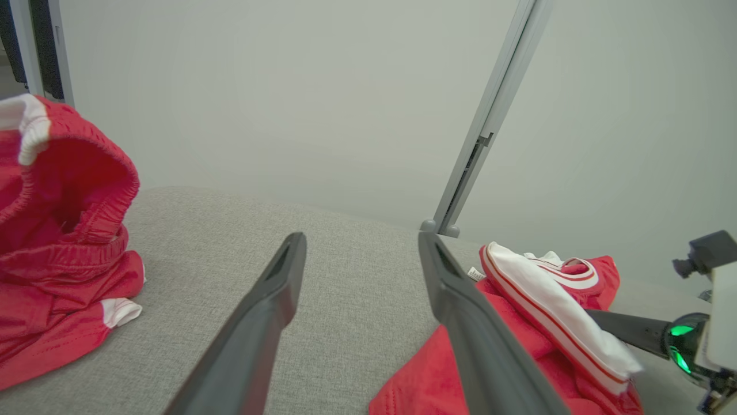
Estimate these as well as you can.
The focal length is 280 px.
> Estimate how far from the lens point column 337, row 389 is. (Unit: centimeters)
19.5 centimeters.
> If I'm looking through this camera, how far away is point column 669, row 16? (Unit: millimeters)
559 millimeters.
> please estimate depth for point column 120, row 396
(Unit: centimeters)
16.2 centimeters.
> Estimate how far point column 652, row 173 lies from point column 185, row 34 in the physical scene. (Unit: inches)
47.3 inches.
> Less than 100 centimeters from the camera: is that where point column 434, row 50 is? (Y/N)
Y.
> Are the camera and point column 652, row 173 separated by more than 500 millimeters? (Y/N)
Y.
